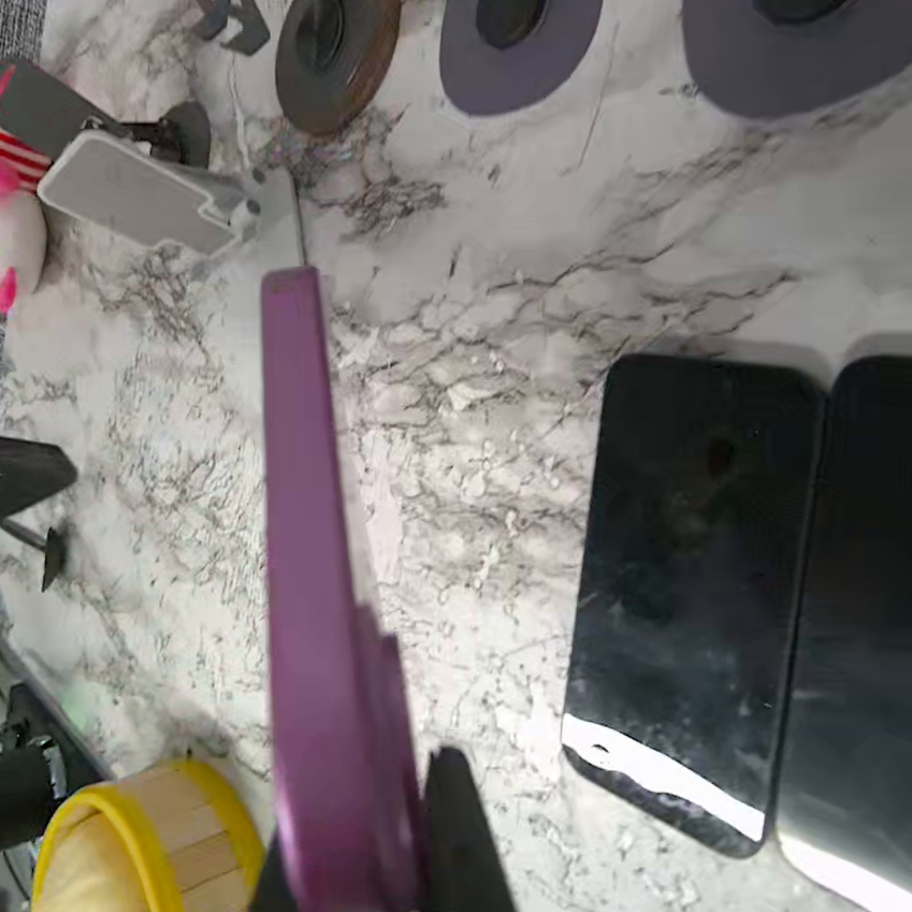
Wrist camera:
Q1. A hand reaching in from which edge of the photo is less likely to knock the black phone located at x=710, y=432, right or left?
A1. left

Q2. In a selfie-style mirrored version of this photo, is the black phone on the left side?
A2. yes

